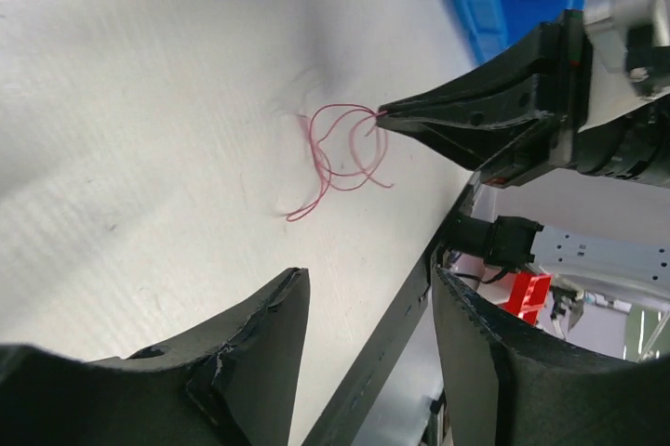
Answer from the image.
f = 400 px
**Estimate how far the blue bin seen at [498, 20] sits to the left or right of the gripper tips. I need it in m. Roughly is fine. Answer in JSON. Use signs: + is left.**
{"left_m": -0.14}

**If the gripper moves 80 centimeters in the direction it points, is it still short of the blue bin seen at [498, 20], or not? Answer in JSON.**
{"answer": false}

